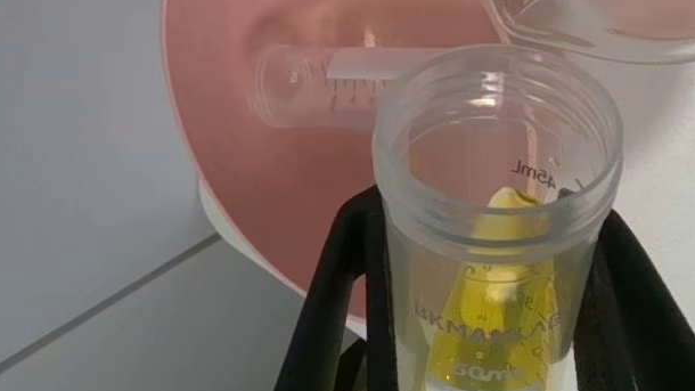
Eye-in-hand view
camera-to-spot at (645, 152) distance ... 25.3 cm.
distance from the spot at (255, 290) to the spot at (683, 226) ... 37.5 cm.
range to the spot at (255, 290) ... 57.1 cm.
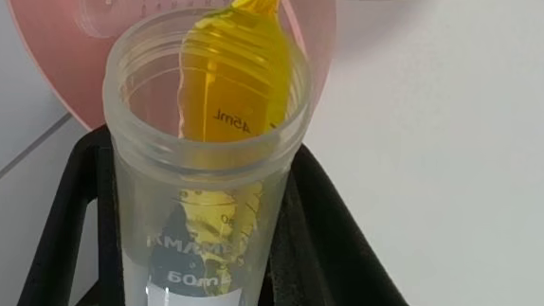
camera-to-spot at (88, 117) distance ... 29.3 cm.
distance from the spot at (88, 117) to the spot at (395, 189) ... 16.1 cm.
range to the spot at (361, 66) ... 29.6 cm.
